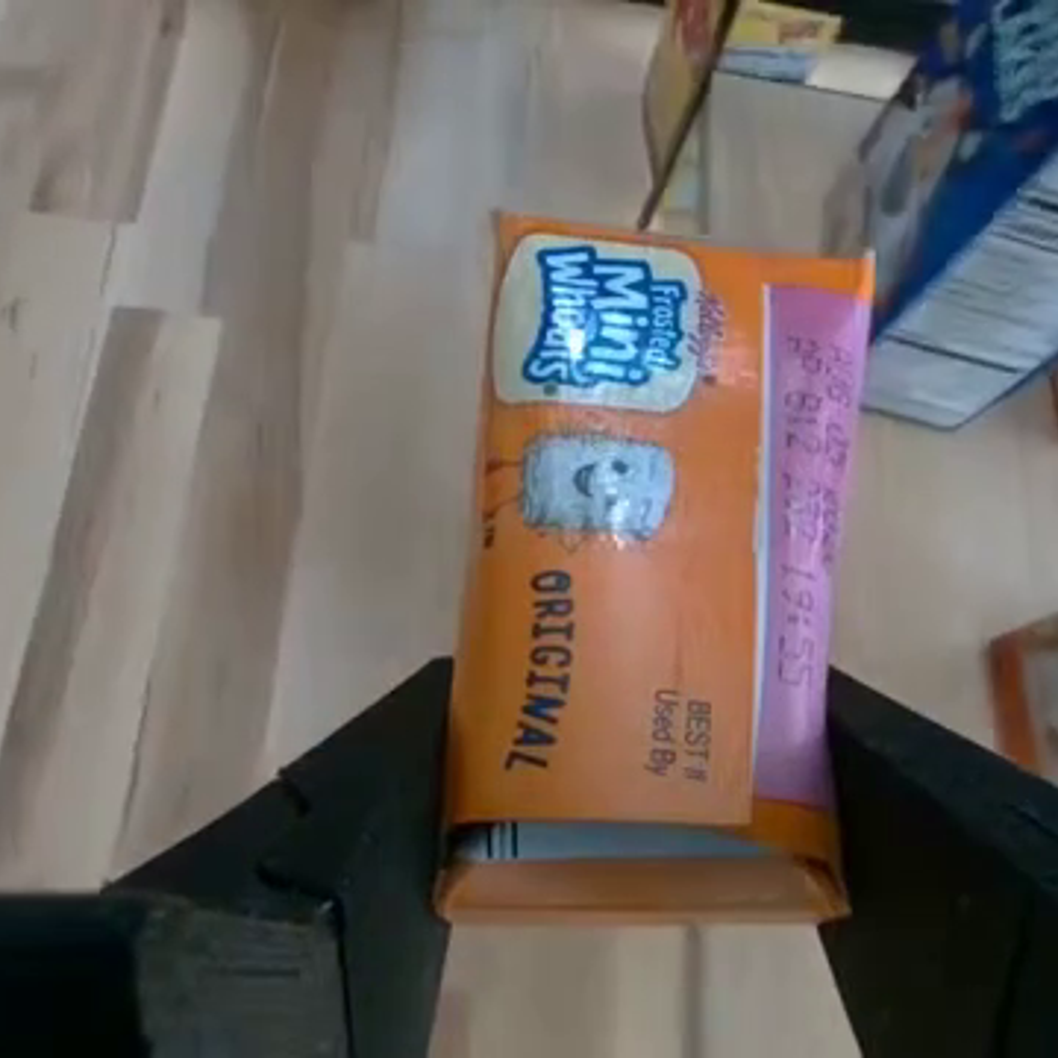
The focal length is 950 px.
What's the distance to the orange box @ <636, 765> from the camera position in inches? Just the number.
3.1
Planning a pinch grasp on the orange box @ <636, 765>: how wide is it in inches? Just the number.
1.3
Give the true size of the orange box @ <636, 765> along its longest axis. (in inches) Just the number.
2.7
